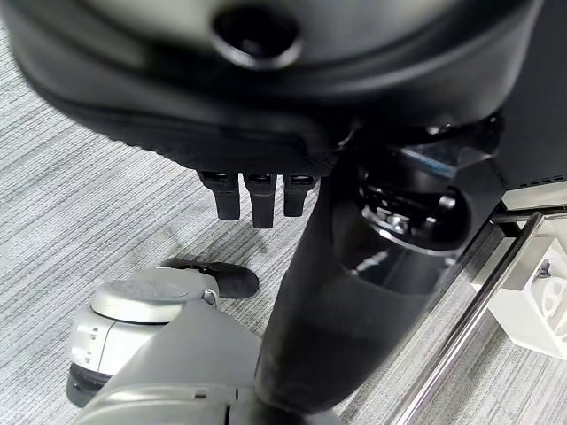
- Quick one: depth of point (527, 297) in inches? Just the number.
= 26.6
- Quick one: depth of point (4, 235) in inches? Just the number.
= 19.7
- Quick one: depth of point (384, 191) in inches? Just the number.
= 2.9
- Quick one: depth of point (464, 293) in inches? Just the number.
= 31.9
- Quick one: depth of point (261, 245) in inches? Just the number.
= 25.1
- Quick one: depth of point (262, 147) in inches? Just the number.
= 2.7
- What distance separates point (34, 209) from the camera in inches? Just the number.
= 20.4
